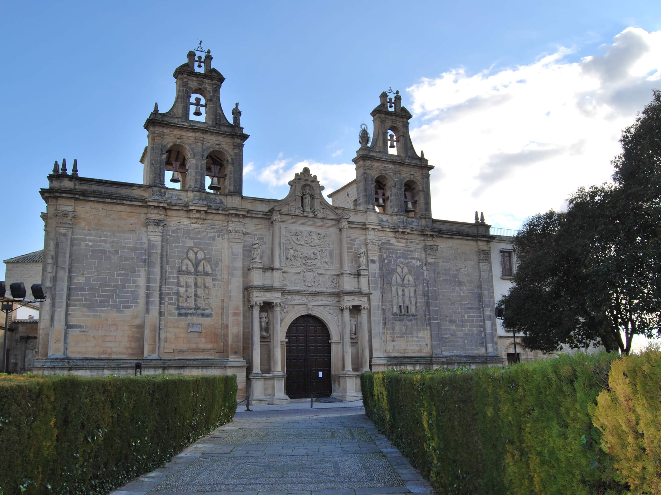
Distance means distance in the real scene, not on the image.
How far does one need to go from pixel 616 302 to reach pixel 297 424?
11779 millimetres

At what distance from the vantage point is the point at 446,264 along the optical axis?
86.7ft

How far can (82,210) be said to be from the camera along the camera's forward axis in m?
20.5

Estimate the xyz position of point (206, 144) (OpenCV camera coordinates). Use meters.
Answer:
(-5.17, -4.28, 23.12)

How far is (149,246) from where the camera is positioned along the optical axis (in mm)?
21071

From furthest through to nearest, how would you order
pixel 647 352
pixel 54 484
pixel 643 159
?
pixel 643 159 > pixel 54 484 > pixel 647 352

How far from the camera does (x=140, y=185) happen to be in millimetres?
21495

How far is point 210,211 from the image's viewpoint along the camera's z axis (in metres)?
22.3

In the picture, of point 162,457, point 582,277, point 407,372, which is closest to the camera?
point 162,457

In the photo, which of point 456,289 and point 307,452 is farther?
point 456,289

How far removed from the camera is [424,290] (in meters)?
25.6

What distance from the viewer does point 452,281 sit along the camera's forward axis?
26342mm

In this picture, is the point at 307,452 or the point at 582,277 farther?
the point at 582,277

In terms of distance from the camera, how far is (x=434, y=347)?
2522 centimetres

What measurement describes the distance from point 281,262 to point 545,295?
10.6 m

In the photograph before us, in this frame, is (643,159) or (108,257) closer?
(643,159)

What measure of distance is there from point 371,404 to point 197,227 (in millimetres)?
10981

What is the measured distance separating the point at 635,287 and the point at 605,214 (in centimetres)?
256

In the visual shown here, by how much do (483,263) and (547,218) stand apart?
5.38 meters

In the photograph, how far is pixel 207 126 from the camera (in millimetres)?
23233

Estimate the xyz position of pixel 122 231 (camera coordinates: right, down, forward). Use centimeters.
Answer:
(-781, -60, 2090)

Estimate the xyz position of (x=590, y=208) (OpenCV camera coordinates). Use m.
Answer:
(8.55, -1.28, 18.26)

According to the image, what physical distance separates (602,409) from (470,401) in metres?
2.75
